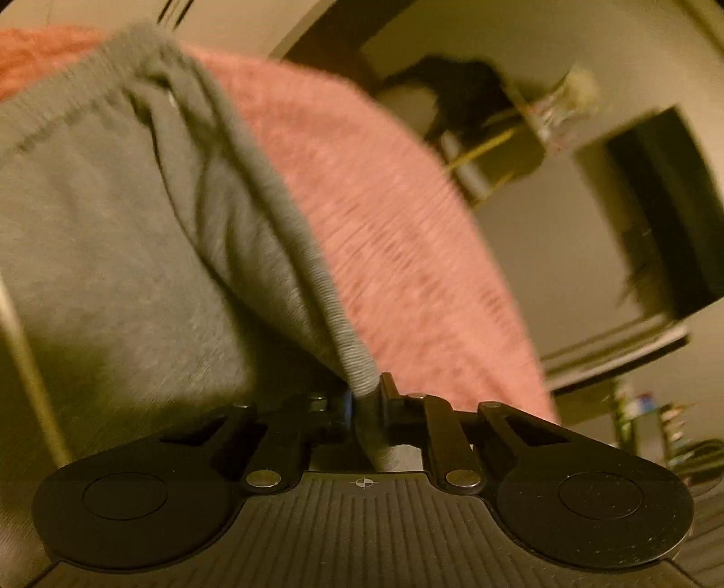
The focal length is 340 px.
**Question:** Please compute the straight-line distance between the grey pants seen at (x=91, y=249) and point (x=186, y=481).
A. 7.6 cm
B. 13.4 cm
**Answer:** B

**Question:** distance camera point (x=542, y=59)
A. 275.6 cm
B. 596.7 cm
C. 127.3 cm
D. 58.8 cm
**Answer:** C

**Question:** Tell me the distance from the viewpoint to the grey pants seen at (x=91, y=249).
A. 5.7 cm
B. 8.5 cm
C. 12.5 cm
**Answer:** C

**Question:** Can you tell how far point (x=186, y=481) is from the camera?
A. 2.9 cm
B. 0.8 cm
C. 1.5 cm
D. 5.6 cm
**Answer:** D

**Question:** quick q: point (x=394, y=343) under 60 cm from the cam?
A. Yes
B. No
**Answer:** A

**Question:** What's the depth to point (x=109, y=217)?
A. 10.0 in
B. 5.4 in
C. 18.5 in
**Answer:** B

